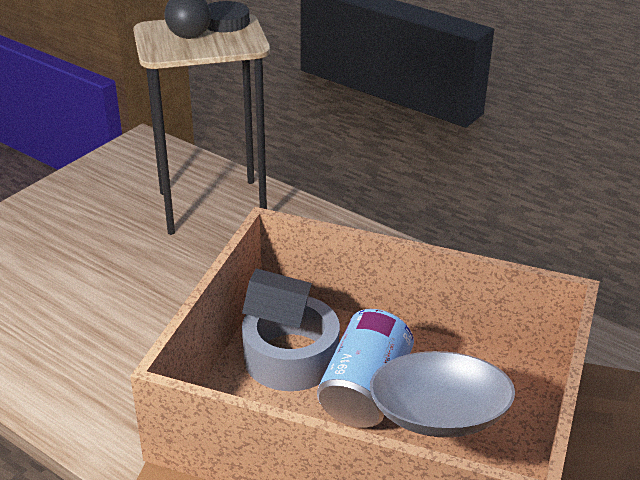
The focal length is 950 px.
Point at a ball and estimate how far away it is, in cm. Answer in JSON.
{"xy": [187, 17], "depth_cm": 113.9}
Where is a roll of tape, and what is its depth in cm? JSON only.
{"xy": [291, 362], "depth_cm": 101.6}
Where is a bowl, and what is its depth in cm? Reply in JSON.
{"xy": [442, 393], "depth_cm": 97.4}
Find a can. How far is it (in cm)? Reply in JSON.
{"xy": [359, 365], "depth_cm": 96.7}
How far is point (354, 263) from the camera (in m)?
1.10
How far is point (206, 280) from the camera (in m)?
1.01
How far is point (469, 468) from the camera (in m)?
0.81
